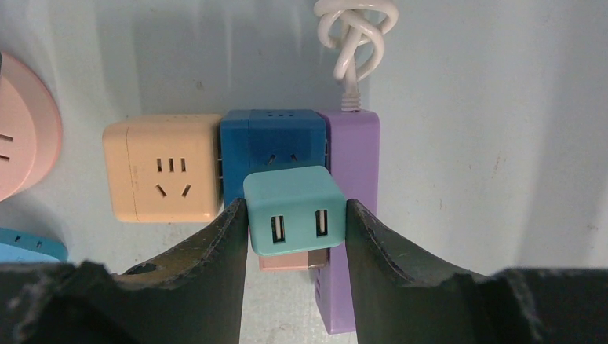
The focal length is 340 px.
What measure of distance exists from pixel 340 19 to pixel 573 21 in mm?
188

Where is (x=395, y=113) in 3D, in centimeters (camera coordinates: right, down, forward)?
(6.9, -4.4, 25.5)

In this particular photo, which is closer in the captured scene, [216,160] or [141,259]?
[216,160]

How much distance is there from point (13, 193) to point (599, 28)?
430mm

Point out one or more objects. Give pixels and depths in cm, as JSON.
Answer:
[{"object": "beige cube", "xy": [164, 177], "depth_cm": 18.0}, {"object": "purple power strip", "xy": [351, 153], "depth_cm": 20.5}, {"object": "teal plug", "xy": [293, 210], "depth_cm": 13.3}, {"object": "dark blue cube", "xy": [270, 133], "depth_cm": 18.7}]

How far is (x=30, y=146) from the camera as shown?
0.20 metres

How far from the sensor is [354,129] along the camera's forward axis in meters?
0.20

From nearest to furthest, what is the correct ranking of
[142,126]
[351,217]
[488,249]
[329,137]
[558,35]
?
[351,217]
[142,126]
[329,137]
[558,35]
[488,249]

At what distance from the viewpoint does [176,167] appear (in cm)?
17.9

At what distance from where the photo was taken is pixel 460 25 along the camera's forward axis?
24.3cm

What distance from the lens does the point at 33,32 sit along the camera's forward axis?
207 millimetres

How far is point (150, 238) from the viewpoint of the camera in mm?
256

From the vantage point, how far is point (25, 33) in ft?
0.68

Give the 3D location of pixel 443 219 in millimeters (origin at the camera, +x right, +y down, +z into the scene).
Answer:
(119, 40, 288)

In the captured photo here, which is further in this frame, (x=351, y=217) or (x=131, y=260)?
(x=131, y=260)

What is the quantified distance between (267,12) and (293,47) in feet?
0.09

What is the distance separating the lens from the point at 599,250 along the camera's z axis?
322 millimetres

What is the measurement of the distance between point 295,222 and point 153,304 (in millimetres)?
85
